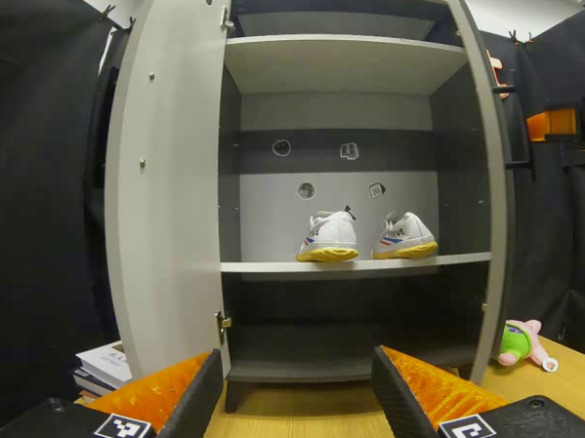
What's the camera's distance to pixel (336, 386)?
54.0 cm
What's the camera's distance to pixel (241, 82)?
64.4 cm
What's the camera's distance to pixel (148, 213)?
26.1 cm
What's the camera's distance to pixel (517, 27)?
81.9 cm
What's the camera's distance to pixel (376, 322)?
62.4 cm
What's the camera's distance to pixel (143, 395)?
9.2 cm
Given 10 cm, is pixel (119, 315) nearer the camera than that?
no
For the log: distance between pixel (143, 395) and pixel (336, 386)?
56.2 cm
